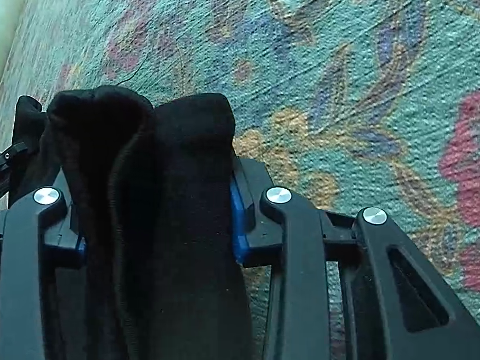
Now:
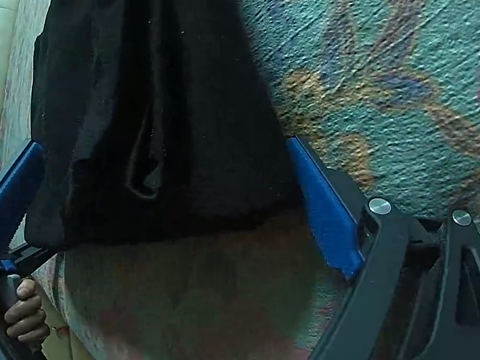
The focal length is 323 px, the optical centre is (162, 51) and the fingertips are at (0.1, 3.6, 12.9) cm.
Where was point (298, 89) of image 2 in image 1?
[285, 124]
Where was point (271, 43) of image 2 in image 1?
[271, 79]
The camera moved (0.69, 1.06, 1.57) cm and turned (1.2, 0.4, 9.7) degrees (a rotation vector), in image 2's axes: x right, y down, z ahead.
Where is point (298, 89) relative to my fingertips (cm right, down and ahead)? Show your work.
Same point in image 1: (285, 124)
Lens distortion: too large to triangulate
Depth by eye ≈ 11.6 cm
Right of the camera ≈ 5.2 cm
Down from the camera ≈ 1.5 cm
Offset = (right, down, depth) − fingertips = (5.2, 1.5, 11.6) − (0.1, 3.6, 12.9) = (5.1, -2.1, -1.3) cm
Would closing now pinch that exact spot? no
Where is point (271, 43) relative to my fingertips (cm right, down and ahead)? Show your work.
Same point in image 1: (271, 79)
Lens distortion: small
Without the rotation = (271, 79) rotated by (-1.2, -0.4, -9.7) degrees = (272, 67)
Disparity in y = 67 − 43 = 24 px
Pixels from centre = 67 − 51 = 16 px
Depth = (focal length × move down − pixels from centre × move ahead) ÷ disparity = (323 × 1.06 − 16 × 1.57) ÷ 24 = (342.38 − 25.12) ÷ 24 = 317.26 ÷ 24 = 13.2 cm
Right of the camera ≈ 4.6 cm
Down from the camera ≈ -0.4 cm
Offset = (right, down, depth) − fingertips = (4.6, -0.4, 13.2) − (0.1, 3.6, 12.9) = (4.5, -4.0, 0.3) cm
Would closing now pinch that exact spot? no
